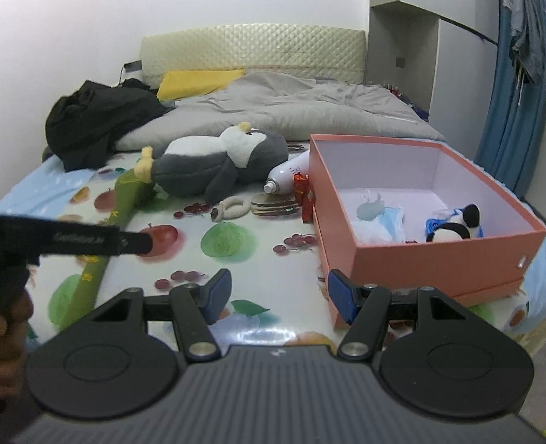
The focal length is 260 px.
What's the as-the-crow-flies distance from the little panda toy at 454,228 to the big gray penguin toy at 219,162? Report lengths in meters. About 0.422 meters apart.
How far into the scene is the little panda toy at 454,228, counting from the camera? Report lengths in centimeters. Its depth is about 29.3 centimeters.
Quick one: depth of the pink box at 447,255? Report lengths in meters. Somewhere near 0.209 meters.
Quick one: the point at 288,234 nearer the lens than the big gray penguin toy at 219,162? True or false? true
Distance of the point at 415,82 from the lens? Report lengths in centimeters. It's about 168.1 centimeters away.
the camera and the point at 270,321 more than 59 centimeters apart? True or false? false
